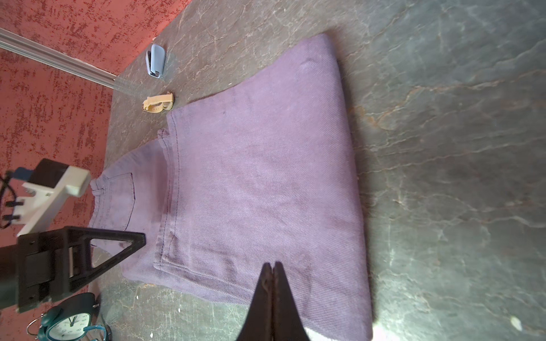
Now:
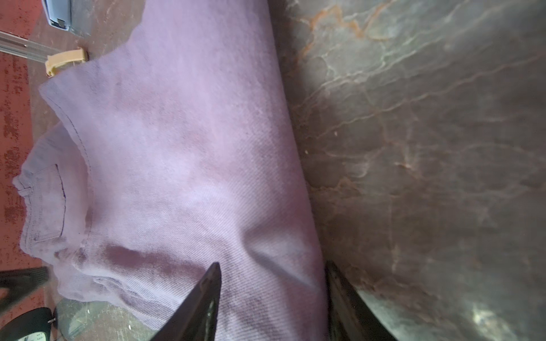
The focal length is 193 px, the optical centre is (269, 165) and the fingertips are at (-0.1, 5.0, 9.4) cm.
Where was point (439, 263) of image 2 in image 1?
[417, 261]
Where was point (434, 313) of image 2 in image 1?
[414, 292]
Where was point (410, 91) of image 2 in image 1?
[402, 160]
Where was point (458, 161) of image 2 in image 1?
[427, 202]
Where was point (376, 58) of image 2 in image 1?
[383, 139]
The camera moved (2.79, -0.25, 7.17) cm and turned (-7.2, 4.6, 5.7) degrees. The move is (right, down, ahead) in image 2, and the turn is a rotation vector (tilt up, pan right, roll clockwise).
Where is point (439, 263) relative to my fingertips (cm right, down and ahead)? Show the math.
Match in image 1: (417, 261)
Lens distortion: small
With the camera's turn undone = (417, 261) rotated by (7.2, -4.6, -5.7) degrees = (394, 215)
Shift in y = 215 - 263 = -48 px
Pixels from centre = 215 - 165 = 50 px
Depth = (focal length * move down - pixels from centre * move ahead) / shift = (193 * (-0.25) - 50 * 7.17) / (-48) = (-48.25 - 358.5) / (-48) = -406.75 / (-48) = 8.5 cm
Right of the camera ~ 7.5 cm
Down from the camera ~ 4.0 cm
From the fingertips = (right, down, depth) - fingertips = (7.5, 4.0, 8.5) - (-0.1, 5.0, 9.4) = (7.6, -1.0, -0.9) cm
Is that point where the fingertips would close? no
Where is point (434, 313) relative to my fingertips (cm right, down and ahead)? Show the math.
Match in image 1: (414, 292)
Lens distortion: small
With the camera's turn undone = (414, 292) rotated by (7.2, -4.6, -5.7) degrees = (392, 242)
Shift in y = 242 - 313 = -71 px
Pixels from centre = 242 - 165 = 77 px
Depth = (focal length * move down - pixels from centre * move ahead) / shift = (193 * (-0.25) - 77 * 7.17) / (-71) = (-48.25 - 552.09) / (-71) = -600.34 / (-71) = 8.5 cm
Right of the camera ~ 7.3 cm
Down from the camera ~ 6.1 cm
From the fingertips = (right, down, depth) - fingertips = (7.3, 6.1, 8.5) - (-0.1, 5.0, 9.4) = (7.4, 1.1, -0.9) cm
Is that point where the fingertips would close? no
